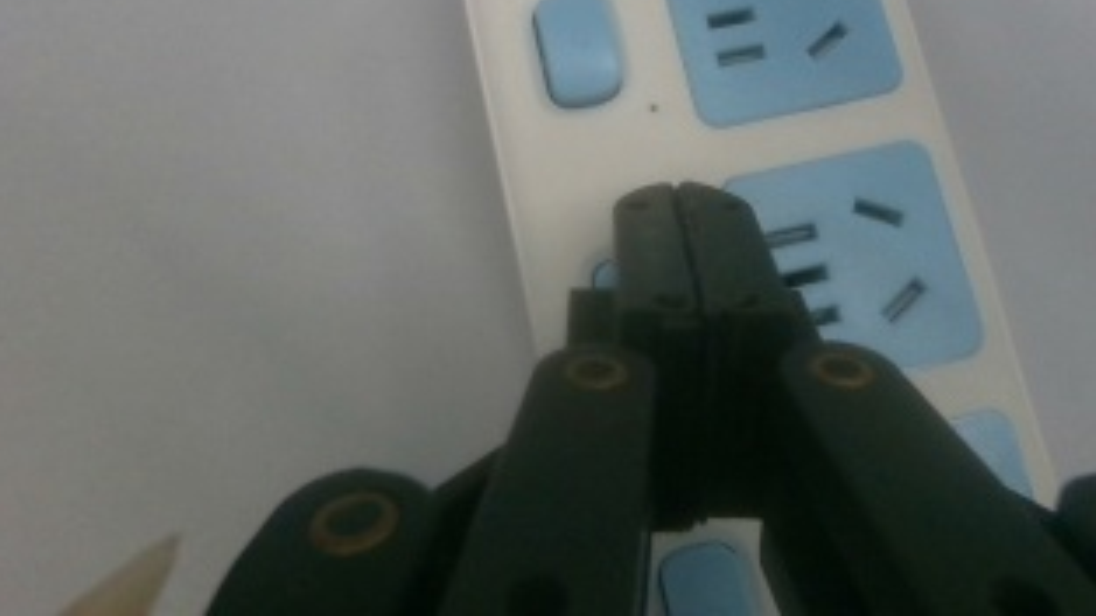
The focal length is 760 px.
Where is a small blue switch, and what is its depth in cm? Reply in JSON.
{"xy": [576, 29], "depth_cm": 11.7}
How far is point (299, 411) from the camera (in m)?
0.13
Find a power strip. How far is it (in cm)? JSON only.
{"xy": [698, 54], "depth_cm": 11.8}
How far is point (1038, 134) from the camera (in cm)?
15.1
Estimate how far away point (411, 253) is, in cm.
14.0
